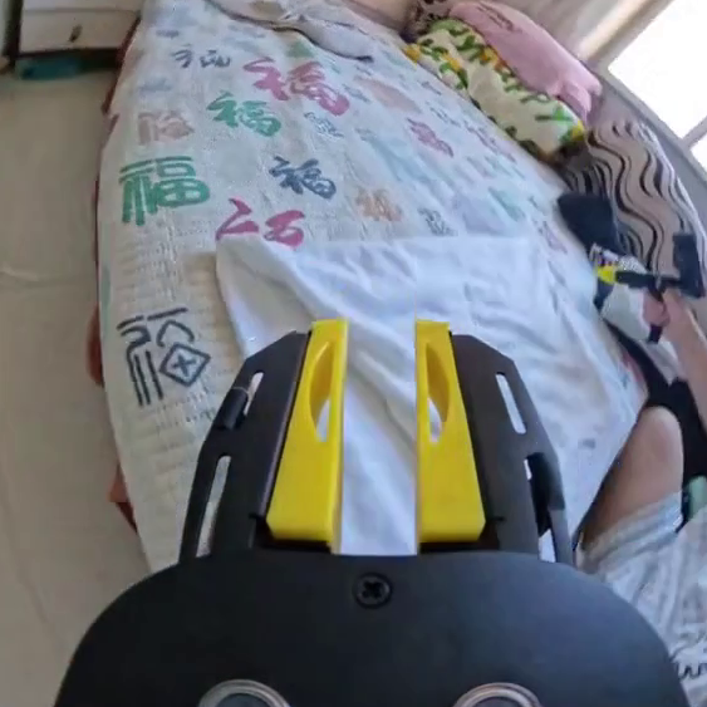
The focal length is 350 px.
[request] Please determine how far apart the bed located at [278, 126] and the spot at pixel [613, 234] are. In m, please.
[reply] 0.991 m
